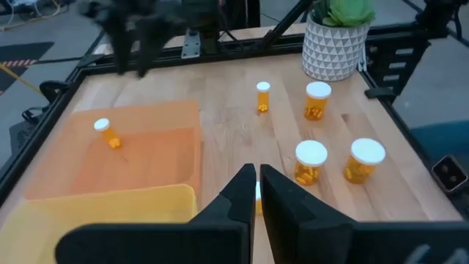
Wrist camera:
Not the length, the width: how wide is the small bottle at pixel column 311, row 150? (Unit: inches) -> About 1.5 inches, judging by the image.
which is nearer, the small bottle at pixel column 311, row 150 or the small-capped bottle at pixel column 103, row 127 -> The small bottle is nearer the lens.
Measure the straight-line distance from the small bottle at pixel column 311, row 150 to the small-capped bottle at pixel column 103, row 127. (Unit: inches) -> approx 14.2 inches
